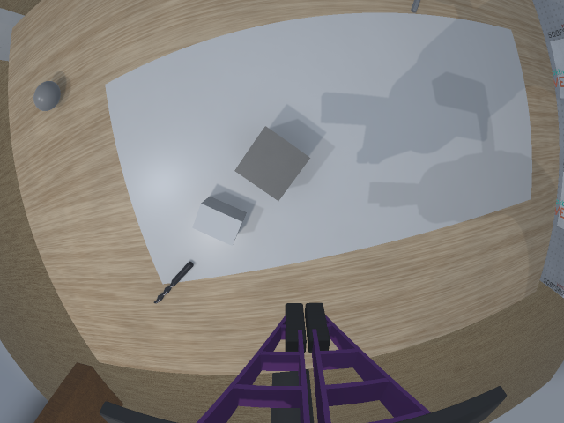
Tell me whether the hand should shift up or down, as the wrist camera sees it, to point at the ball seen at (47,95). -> up
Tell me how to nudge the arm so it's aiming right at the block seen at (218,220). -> left by 0.068 metres, up by 0.006 metres
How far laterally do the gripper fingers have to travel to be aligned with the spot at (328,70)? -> right by 0.031 metres
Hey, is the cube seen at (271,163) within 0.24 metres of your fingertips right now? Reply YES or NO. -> YES
